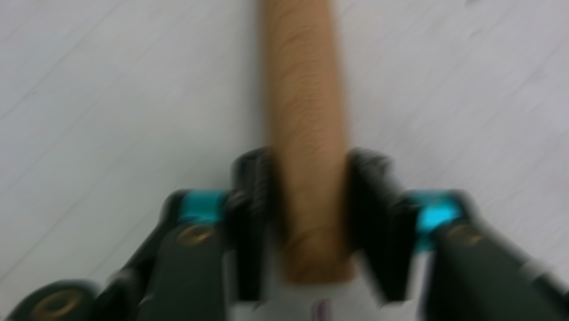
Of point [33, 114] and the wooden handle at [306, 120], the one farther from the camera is point [33, 114].
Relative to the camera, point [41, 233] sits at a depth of 107 mm.
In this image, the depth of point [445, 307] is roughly 65 mm.
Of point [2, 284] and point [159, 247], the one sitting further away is point [2, 284].
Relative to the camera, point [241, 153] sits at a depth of 109 mm.
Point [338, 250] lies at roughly 85 mm from the camera.
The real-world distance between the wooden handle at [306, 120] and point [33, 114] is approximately 92 mm.
